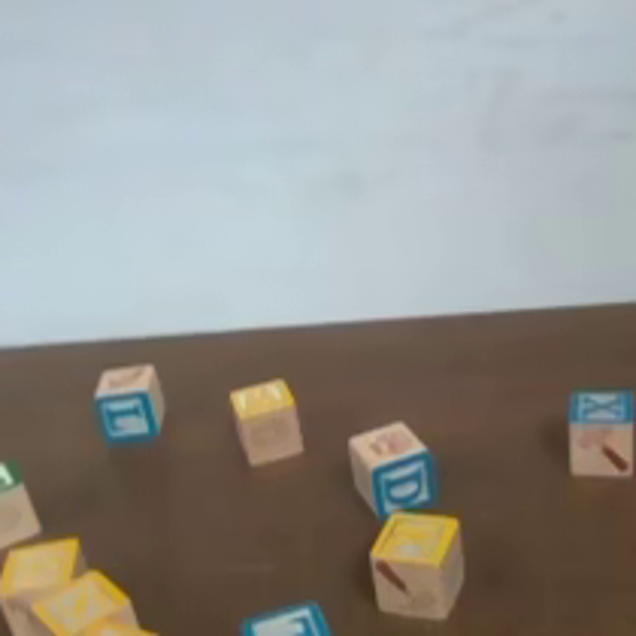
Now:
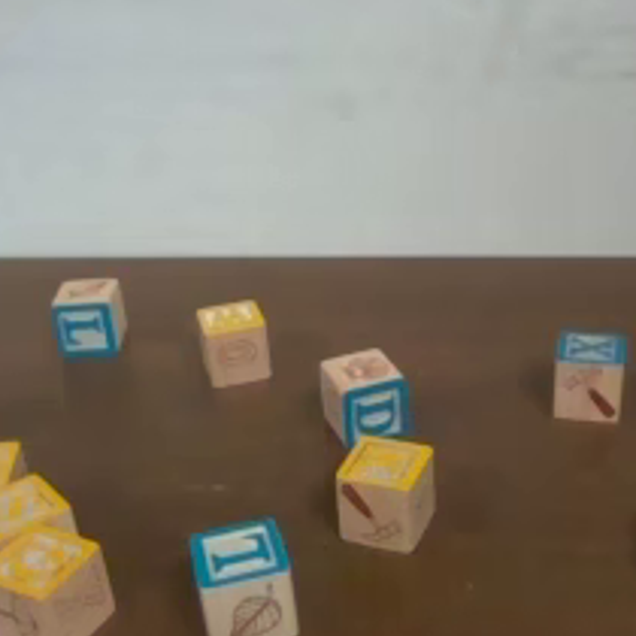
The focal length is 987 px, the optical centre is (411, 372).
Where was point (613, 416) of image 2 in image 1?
[627, 470]
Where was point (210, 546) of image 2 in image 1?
[260, 632]
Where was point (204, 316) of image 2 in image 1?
[237, 399]
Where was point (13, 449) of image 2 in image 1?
[73, 547]
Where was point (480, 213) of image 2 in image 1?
[490, 273]
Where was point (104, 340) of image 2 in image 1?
[145, 425]
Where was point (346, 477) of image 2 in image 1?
[380, 554]
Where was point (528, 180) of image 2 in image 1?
[534, 239]
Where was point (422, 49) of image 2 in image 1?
[424, 127]
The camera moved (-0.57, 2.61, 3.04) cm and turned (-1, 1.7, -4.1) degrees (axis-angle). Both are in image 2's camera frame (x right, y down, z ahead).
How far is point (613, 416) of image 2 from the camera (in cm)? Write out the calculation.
In image 1: (627, 470)
Lens distortion: small
Corrected for the turn = (627, 470) rotated by (1, -1.7, 4.1) degrees = (589, 466)
Parallax in y = 466 - 416 = 50 px
Pixels from centre = 466 - 372 = 94 px
Depth = (focal length * move down - pixels from centre * move ahead) / parallax = (987 * 2.61 - 94 * 3.04) / 50 = (2576.07 - 285.76) / 50 = 2290.31 / 50 = 45.8 cm
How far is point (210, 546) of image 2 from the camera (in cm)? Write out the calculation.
In image 1: (260, 632)
Lens distortion: small
Corrected for the turn = (260, 632) rotated by (1, -1.7, 4.1) degrees = (213, 602)
Parallax in y = 602 - 546 = 56 px
Pixels from centre = 602 - 372 = 230 px
Depth = (focal length * move down - pixels from centre * move ahead) / parallax = (987 * 2.61 - 230 * 3.04) / 56 = (2576.07 - 699.2) / 56 = 1876.87 / 56 = 33.5 cm
